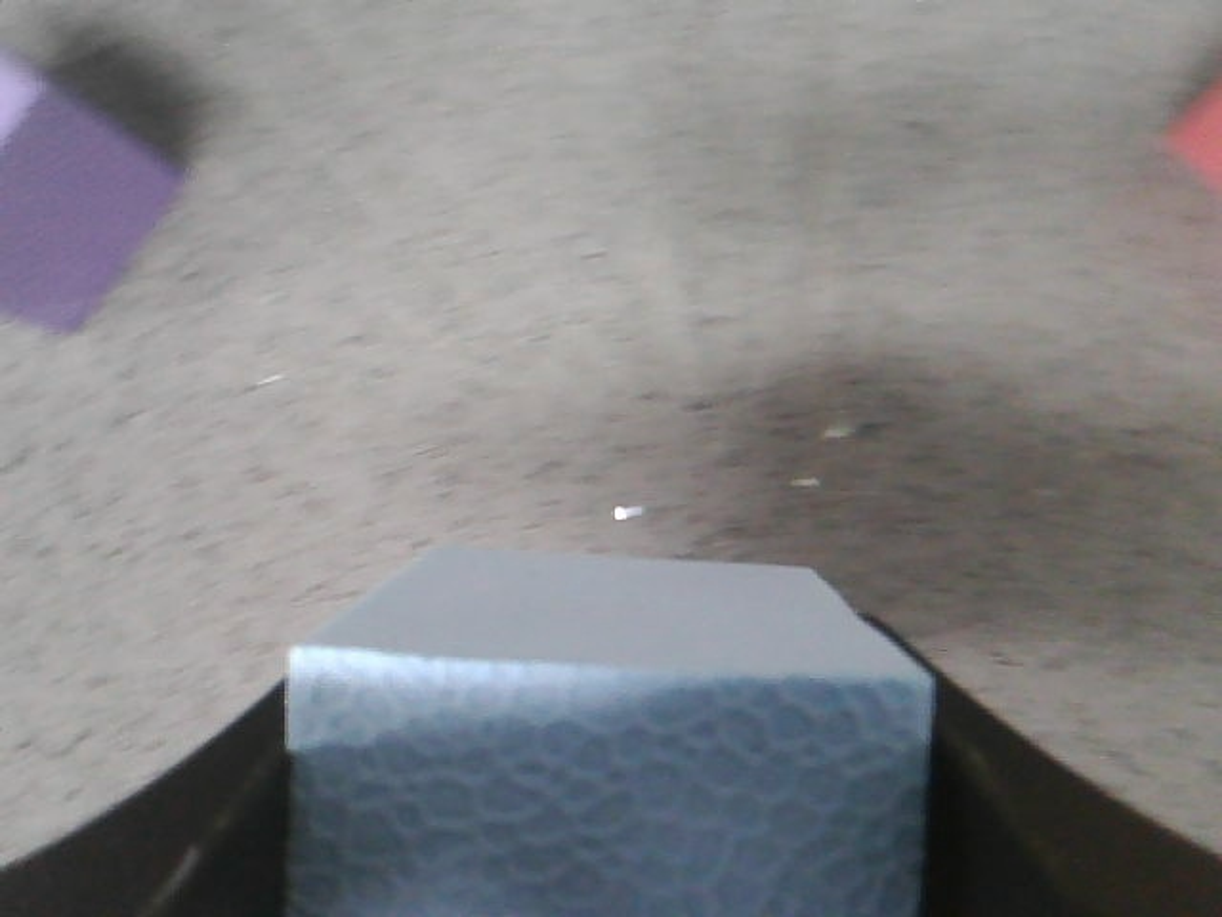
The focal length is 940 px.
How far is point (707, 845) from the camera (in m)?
0.093
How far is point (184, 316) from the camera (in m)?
0.274
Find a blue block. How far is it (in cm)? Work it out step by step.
Location: (531, 734)
Edge pixels: (289, 733), (928, 733)
Span in pixels = 928 − 289 = 639 px
Real span ≈ 5.9 cm
Depth = focal length × real span / span in pixels = 940 × 5.9 / 639 = 8.7 cm
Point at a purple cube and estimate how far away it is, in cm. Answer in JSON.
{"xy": [86, 190], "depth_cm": 24.7}
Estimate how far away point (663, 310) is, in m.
0.259
